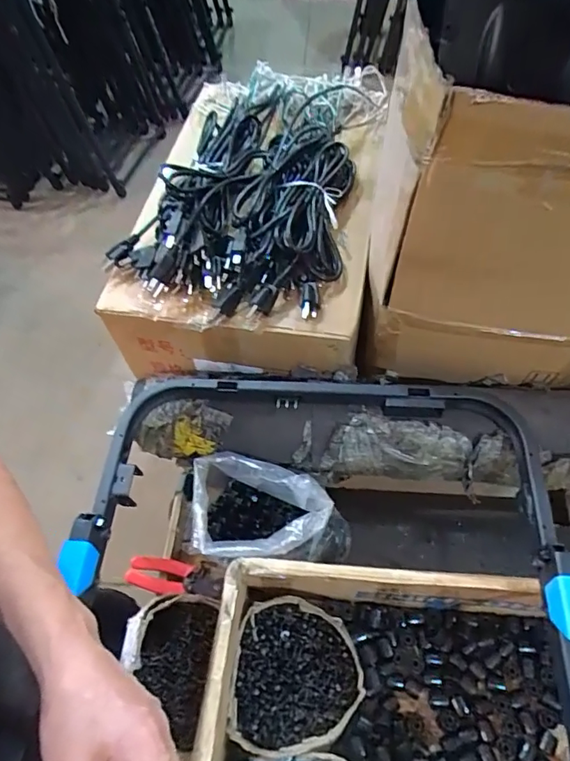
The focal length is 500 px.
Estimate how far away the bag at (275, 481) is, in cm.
66.4
